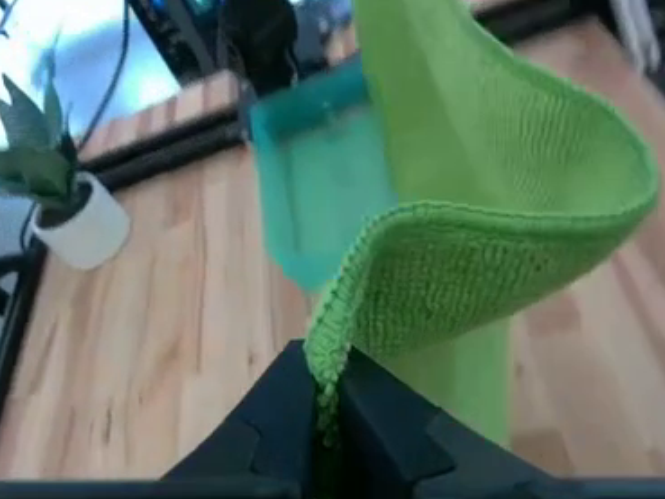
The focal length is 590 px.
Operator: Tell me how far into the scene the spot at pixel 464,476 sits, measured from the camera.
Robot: About 6.0 cm.
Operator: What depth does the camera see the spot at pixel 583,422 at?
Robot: About 42.7 cm.
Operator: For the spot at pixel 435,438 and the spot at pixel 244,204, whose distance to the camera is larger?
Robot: The spot at pixel 244,204.
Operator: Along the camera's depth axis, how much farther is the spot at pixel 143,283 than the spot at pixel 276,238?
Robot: About 9.7 cm.
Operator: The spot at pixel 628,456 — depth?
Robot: About 40.5 cm.
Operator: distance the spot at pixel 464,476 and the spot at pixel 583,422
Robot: About 41.2 cm.
